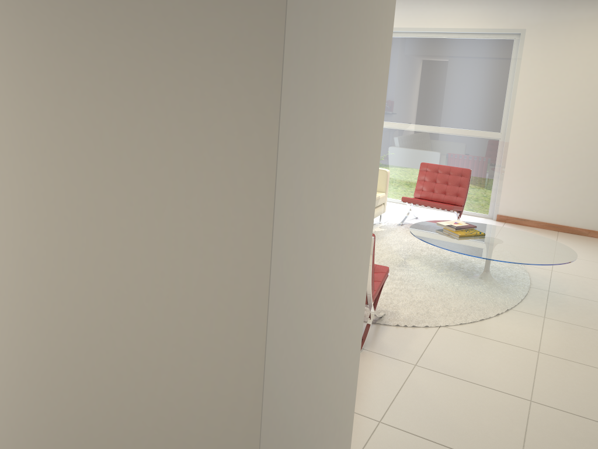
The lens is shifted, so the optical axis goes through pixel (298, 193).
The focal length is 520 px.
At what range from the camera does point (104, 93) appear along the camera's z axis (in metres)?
1.59

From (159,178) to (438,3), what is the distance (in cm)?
703

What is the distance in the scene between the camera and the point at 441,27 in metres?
7.57

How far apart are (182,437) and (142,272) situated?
54cm

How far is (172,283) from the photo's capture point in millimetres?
1575

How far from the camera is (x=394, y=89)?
8093mm

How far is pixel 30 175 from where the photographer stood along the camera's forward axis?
71.6 inches

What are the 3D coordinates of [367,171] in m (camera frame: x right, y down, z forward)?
(0.26, -0.09, 1.95)

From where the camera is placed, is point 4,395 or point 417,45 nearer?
point 4,395

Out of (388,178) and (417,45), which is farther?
(417,45)

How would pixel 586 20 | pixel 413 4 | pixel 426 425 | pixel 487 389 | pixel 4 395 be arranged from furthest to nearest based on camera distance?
pixel 413 4
pixel 586 20
pixel 487 389
pixel 426 425
pixel 4 395

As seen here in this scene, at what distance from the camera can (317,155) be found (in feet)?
5.07

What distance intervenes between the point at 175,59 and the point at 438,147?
273 inches

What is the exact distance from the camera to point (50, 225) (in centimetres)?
181

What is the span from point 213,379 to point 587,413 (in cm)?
251

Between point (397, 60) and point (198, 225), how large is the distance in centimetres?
710

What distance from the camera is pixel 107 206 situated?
1659mm

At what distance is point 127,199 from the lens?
1.61 meters

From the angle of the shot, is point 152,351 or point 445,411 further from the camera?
point 445,411

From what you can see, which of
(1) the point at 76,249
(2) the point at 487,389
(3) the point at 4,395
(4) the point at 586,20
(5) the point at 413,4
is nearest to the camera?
(1) the point at 76,249

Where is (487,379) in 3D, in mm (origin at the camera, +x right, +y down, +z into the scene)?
(1198, 1173, 3278)

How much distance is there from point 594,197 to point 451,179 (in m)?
1.94

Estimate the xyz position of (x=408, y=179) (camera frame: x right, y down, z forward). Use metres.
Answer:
(1.74, -0.22, 8.21)
